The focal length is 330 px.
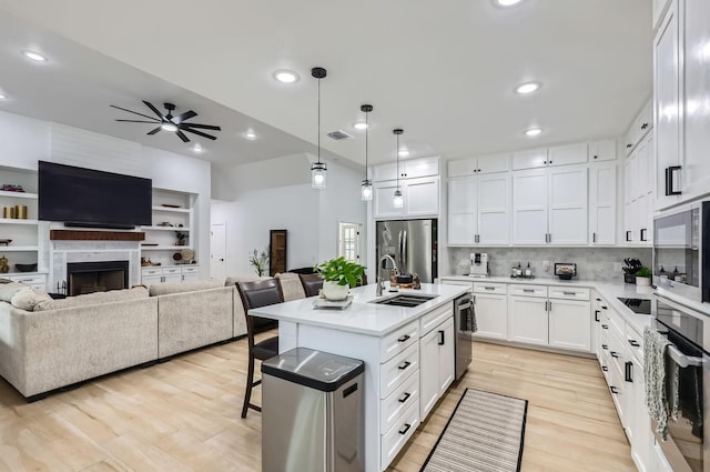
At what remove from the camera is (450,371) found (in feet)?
10.1

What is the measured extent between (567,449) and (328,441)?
1.73m

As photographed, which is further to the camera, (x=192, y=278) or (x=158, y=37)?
(x=192, y=278)

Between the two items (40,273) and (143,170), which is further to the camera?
(143,170)

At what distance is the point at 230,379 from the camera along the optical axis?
3.37 metres

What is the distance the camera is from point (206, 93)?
2980 mm

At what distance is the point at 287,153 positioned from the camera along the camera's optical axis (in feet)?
22.8

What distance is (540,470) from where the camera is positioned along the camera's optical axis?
81.0 inches

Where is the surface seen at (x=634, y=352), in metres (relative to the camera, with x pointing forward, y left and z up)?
(2.00, -1.68, -0.70)

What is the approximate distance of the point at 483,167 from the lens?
494cm

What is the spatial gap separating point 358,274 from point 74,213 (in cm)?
559

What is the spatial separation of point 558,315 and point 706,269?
342 cm

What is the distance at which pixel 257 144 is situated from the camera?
627cm

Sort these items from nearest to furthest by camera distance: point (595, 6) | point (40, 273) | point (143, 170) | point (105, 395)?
point (595, 6) → point (105, 395) → point (40, 273) → point (143, 170)

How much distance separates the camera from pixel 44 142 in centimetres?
527

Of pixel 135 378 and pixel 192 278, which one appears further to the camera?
pixel 192 278

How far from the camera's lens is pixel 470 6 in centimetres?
189

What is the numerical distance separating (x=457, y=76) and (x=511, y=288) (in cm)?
292

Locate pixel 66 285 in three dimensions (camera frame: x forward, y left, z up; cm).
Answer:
(544, 472, -81)

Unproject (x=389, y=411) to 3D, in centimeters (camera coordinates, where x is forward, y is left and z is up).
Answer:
(200, -21, -105)

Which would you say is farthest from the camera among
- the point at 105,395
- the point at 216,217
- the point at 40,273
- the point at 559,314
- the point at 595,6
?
the point at 216,217

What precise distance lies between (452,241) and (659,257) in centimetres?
359

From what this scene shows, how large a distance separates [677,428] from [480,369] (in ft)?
8.33
